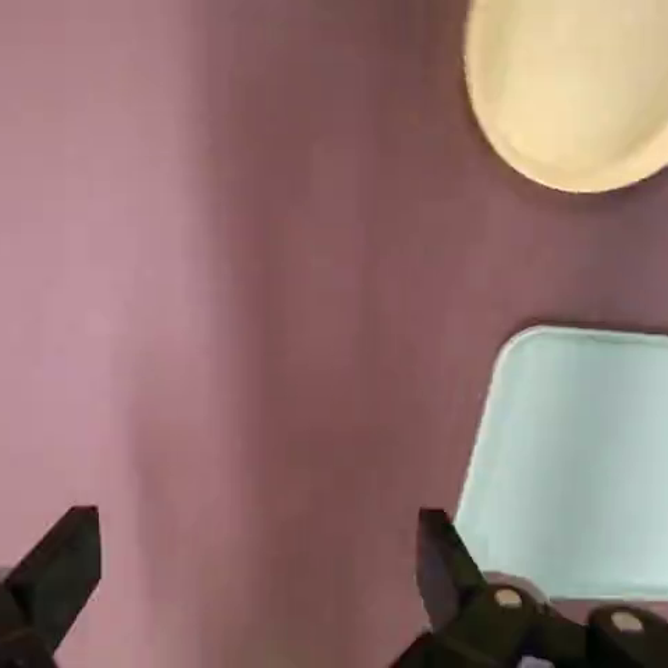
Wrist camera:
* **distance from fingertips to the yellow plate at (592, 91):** 36.7 cm.
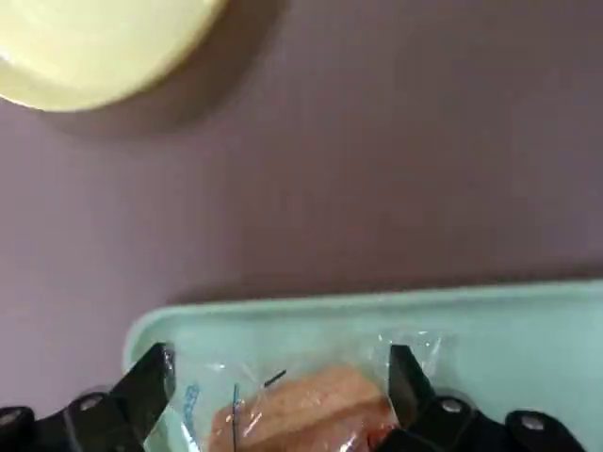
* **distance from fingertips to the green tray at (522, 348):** 10.3 cm.
